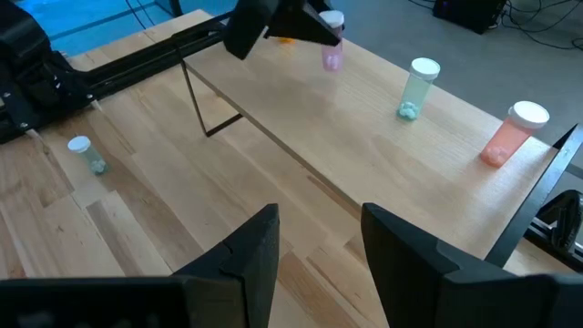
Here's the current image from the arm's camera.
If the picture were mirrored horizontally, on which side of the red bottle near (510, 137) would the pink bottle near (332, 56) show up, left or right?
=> right
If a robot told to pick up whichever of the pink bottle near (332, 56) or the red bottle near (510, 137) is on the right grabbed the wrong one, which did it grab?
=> the pink bottle
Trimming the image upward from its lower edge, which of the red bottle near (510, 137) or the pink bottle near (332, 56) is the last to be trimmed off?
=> the pink bottle
